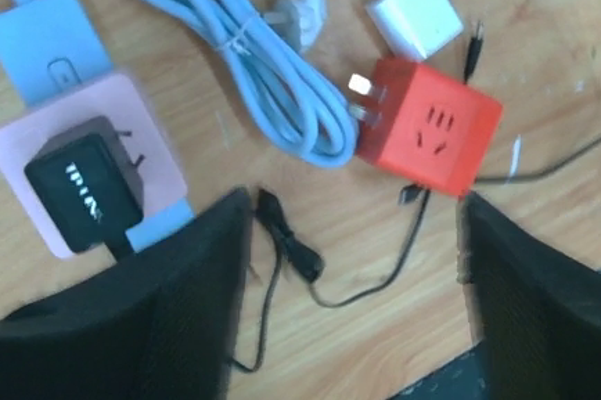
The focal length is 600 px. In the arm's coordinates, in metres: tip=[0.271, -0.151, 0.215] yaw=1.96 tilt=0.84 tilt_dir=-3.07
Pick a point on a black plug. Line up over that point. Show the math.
Black plug: pixel (305, 259)
Spot straight below the gripper: (239, 113)
Offset right in the image: about 0.038 m
Offset up in the image: about -0.087 m
Image right, in the arm's axes = (cos(yaw), sin(yaw)) = (cos(1.96), sin(1.96)) = (-0.379, 0.925)
Image up, in the arm's axes = (-sin(yaw), cos(yaw)) = (-0.925, -0.379)
Move = offset right * image right + offset up * image up = 0.038 * (-0.379, 0.925) + (-0.087) * (-0.925, -0.379) = (0.066, 0.068) m
Goal = tip + move = (0.271, -0.151) + (0.066, 0.068) = (0.337, -0.083) m
Distance to move = sqrt(0.066^2 + 0.068^2) = 0.095 m
Lined up already (within 0.02 m)? 0.095 >= 0.02, so no
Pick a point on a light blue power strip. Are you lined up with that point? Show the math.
Light blue power strip: pixel (43, 38)
Spot straight below the gripper: (239, 113)
Offset right in the image: about -0.096 m
Offset up in the image: about 0.039 m
Image right, in the arm's axes = (cos(yaw), sin(yaw)) = (cos(1.96), sin(1.96)) = (-0.379, 0.925)
Image up, in the arm's axes = (-sin(yaw), cos(yaw)) = (-0.925, -0.379)
Move = offset right * image right + offset up * image up = -0.096 * (-0.379, 0.925) + 0.039 * (-0.925, -0.379) = (0.000, -0.104) m
Goal = tip + move = (0.271, -0.151) + (0.000, -0.104) = (0.271, -0.255) m
Distance to move = sqrt(0.000^2 + (-0.104)^2) = 0.104 m
Lined up (within 0.02 m)? 0.104 >= 0.02, so no
